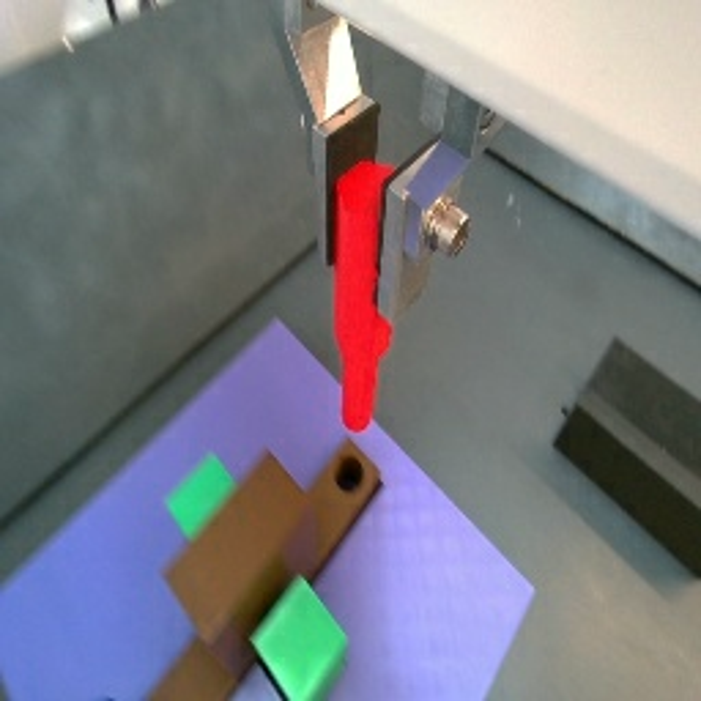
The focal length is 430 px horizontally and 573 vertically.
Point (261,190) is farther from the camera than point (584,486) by 8.2 cm.
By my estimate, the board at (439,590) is 25.2 cm from the camera.
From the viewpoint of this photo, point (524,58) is 6.2 cm away.
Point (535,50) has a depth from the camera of 6.1 cm.
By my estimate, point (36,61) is 32.4 cm from the camera.
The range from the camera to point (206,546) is 18.2 cm.
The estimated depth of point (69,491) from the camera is 33.3 cm.
